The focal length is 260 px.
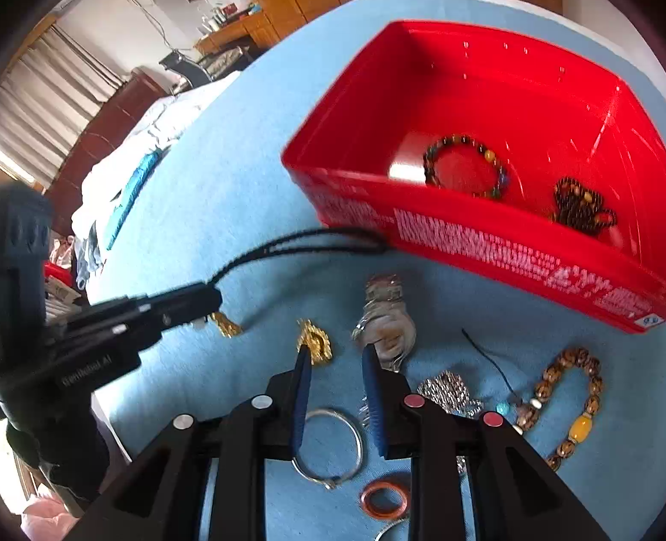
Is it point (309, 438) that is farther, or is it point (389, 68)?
point (389, 68)

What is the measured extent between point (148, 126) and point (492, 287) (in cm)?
267.8

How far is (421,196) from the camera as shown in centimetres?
9.8

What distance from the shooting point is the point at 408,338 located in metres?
0.13

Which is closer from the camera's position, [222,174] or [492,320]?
[492,320]

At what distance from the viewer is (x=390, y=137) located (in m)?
0.19

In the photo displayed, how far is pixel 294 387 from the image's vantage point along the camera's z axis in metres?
0.08

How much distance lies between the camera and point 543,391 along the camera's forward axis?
9.3 cm

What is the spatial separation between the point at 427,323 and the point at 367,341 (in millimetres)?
35

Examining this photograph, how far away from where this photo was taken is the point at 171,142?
3.204 ft

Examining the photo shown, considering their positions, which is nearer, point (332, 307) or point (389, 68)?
point (332, 307)

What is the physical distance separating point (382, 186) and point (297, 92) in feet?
0.87

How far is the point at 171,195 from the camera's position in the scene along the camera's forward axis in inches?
11.27

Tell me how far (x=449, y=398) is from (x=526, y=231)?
8.7 centimetres

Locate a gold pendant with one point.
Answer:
[314,342]

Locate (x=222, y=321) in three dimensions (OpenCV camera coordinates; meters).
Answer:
(-0.076, 0.034, 0.166)

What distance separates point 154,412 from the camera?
175mm

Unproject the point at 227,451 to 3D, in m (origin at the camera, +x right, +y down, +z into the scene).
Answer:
(-0.027, 0.045, 0.051)
